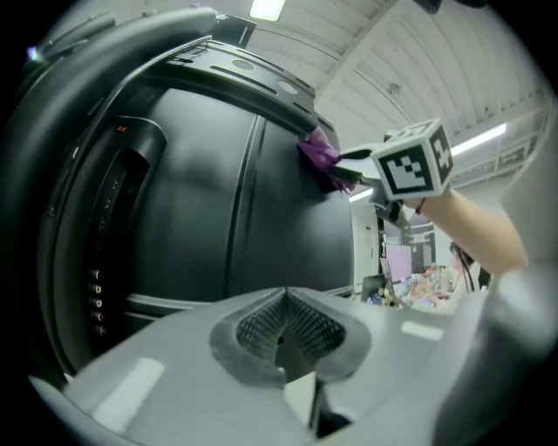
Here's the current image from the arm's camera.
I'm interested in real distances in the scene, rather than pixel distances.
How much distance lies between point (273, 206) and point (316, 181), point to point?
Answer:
Roughly 122 millimetres
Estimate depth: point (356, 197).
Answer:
Roughly 2667 millimetres
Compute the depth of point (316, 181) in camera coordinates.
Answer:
Roughly 253 millimetres
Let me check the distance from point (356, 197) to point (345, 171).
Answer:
Roughly 2951 millimetres
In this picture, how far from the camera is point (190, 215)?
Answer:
Roughly 127 millimetres
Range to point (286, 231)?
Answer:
Roughly 189 millimetres
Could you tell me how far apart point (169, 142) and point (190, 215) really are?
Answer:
Roughly 106 millimetres
